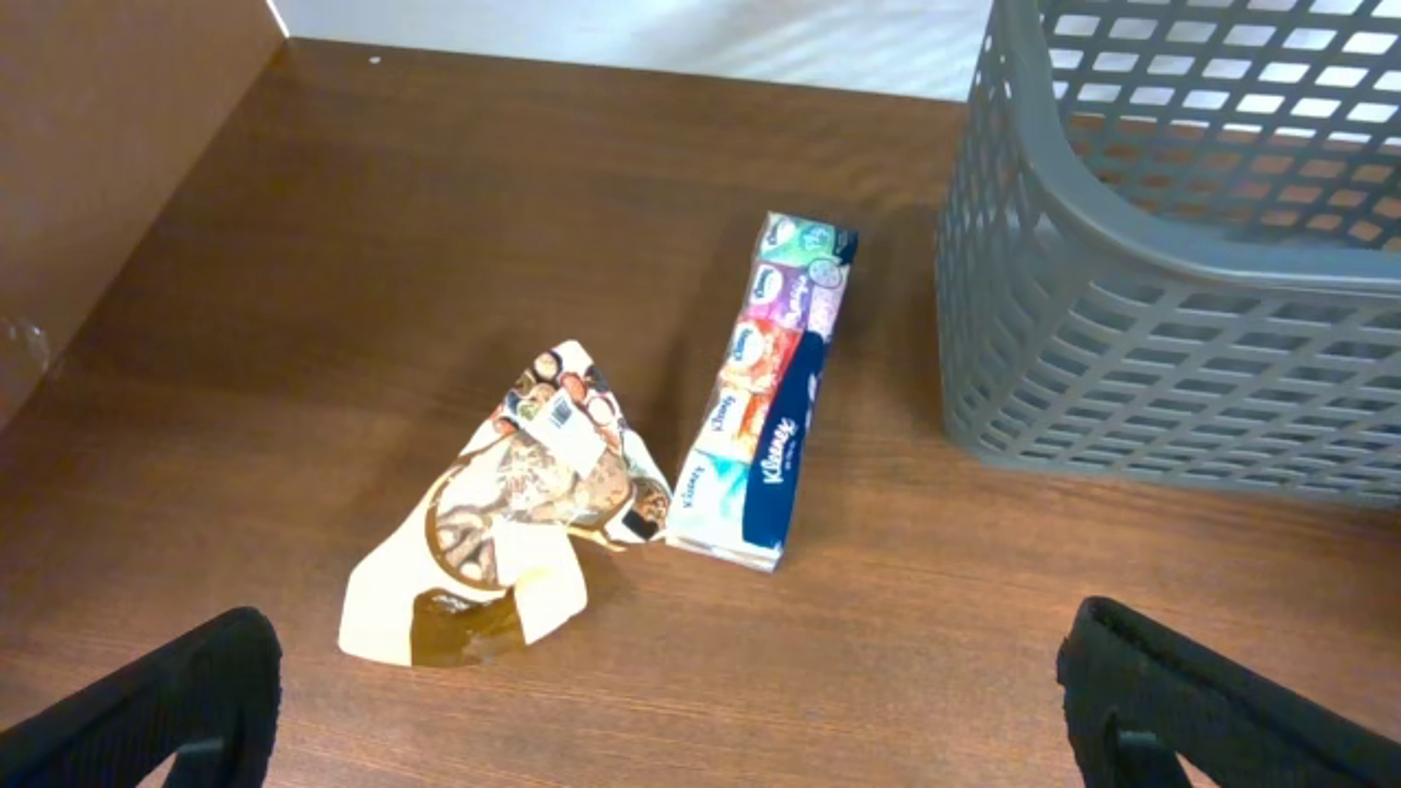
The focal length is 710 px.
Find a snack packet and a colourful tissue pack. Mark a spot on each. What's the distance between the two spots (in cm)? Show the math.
Snack packet: pixel (465, 589), depth ≈ 42.3 cm
Colourful tissue pack: pixel (736, 484), depth ≈ 44.0 cm
Gap across the image ≈ 17.4 cm
Depth gap = 44.0 - 42.3 = 1.7 cm
Total distance = √(gap across the image² + depth gap²) = √(17.4² + 1.7²) = 17.5 cm
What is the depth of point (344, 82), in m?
0.709
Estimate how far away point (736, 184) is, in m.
0.641
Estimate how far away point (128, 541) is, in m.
0.482
